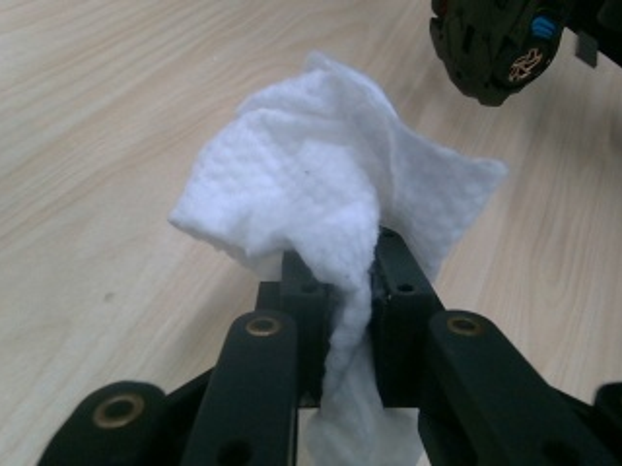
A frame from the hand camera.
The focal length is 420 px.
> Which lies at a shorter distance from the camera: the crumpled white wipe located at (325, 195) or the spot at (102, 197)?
the crumpled white wipe located at (325, 195)
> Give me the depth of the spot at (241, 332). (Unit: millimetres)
approx. 67 millimetres
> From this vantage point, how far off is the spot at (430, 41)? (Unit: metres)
approx. 0.288 metres
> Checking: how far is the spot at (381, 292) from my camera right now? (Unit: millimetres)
approx. 79 millimetres
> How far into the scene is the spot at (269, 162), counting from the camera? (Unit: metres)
approx. 0.093 metres
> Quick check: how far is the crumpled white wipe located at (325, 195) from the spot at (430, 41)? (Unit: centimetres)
approx. 24.7 centimetres
